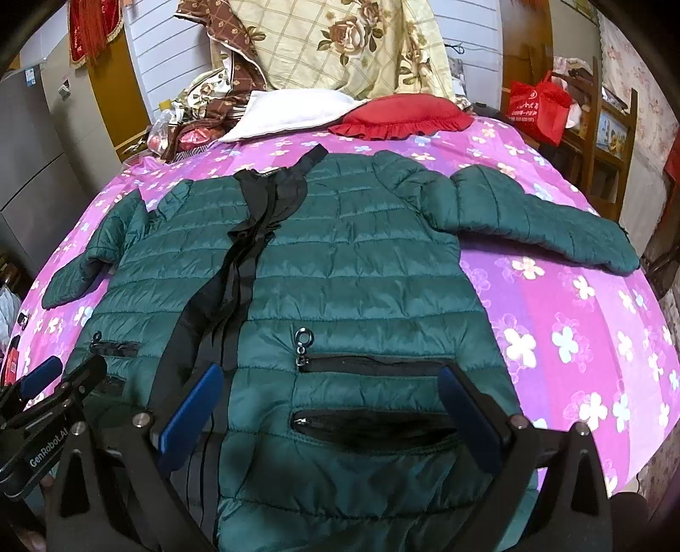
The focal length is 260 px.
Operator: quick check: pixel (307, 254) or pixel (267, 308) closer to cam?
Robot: pixel (267, 308)
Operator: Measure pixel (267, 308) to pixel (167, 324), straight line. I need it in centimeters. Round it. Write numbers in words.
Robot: ten centimetres
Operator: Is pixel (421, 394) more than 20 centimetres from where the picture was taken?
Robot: no
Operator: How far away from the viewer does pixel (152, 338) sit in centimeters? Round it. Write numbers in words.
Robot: twenty centimetres
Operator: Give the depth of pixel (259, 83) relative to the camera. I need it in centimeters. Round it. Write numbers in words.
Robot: seventy-six centimetres
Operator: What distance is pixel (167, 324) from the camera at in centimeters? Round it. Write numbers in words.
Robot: twenty-one centimetres
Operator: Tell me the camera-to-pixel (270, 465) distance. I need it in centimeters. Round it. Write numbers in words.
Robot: thirteen centimetres
